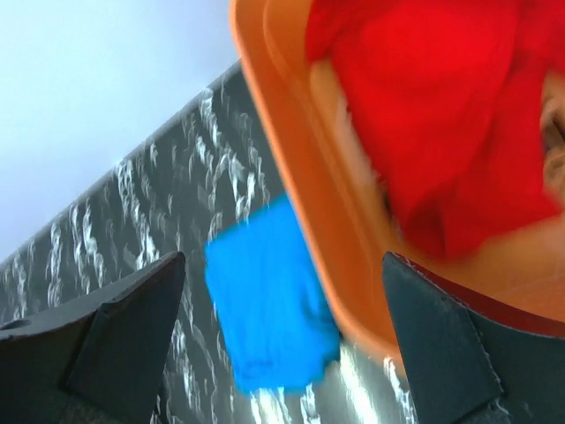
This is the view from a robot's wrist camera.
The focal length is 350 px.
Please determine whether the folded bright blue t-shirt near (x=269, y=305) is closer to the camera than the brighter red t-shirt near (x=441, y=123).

No

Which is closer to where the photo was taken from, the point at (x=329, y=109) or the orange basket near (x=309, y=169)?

The orange basket near (x=309, y=169)

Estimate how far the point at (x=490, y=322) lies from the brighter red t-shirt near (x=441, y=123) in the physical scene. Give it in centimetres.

27.6 centimetres

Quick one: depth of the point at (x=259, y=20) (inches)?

12.6 inches

